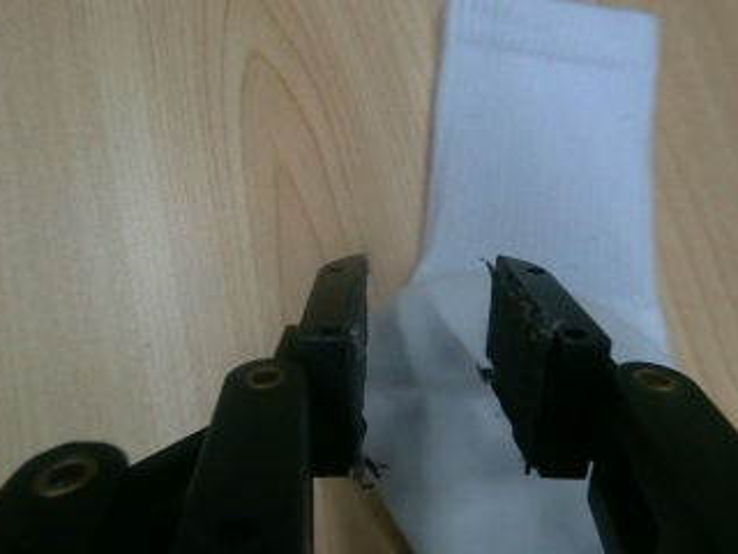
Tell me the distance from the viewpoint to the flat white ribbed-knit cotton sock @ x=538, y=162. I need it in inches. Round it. 6 in.
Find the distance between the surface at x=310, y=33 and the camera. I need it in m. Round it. 0.16 m.
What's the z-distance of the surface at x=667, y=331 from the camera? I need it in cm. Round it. 15 cm.
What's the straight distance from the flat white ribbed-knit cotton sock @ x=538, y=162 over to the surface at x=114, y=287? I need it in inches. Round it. 5 in.
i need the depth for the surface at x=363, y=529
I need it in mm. 118 mm.
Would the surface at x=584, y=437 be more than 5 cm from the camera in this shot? Yes.
